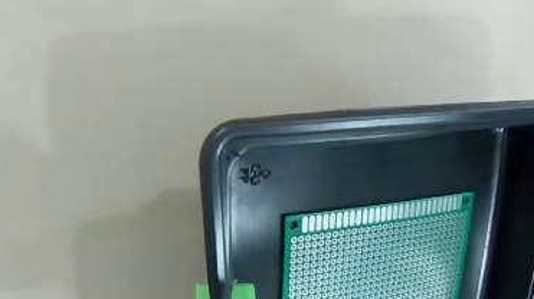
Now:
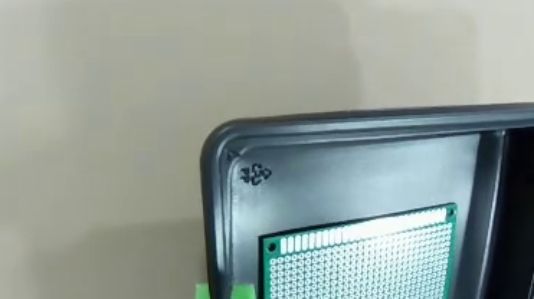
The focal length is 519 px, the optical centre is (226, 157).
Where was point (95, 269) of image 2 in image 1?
out of view
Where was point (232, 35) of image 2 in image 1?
out of view
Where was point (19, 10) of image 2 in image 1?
out of view
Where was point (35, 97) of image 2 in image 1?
out of view
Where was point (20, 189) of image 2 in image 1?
out of view
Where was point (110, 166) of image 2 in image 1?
out of view
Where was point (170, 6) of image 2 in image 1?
out of view
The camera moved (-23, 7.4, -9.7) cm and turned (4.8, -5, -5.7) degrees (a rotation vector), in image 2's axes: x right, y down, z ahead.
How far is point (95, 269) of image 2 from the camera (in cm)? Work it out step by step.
Same point in image 1: out of view, so can't triangulate
Depth by eye ≈ 19.9 cm
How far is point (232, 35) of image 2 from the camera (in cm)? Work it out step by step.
Same point in image 1: out of view, so can't triangulate
Depth by eye ≈ 20.2 cm
